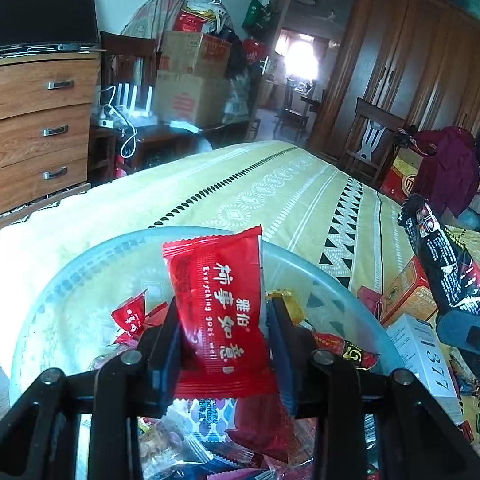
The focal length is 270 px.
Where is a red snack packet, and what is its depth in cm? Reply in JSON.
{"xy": [216, 273], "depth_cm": 10.9}
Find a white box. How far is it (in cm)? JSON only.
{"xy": [413, 337], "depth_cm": 24.9}
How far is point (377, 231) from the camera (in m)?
0.784
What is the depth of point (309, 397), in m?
0.064
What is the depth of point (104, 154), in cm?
125.3
